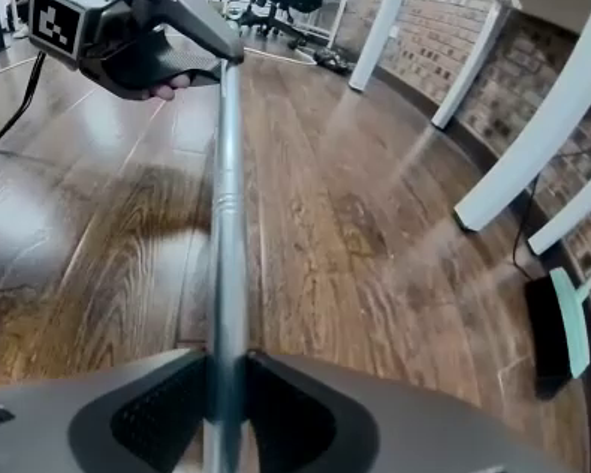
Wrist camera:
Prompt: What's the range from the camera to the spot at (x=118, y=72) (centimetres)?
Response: 12.4 centimetres

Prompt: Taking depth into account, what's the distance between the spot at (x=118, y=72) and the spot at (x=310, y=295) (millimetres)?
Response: 259 millimetres

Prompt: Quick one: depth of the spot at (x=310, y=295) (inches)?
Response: 7.9 inches

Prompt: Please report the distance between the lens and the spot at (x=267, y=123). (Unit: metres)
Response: 0.371 metres

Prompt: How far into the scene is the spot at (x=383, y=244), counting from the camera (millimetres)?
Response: 283 millimetres

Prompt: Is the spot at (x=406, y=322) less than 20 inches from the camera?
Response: Yep

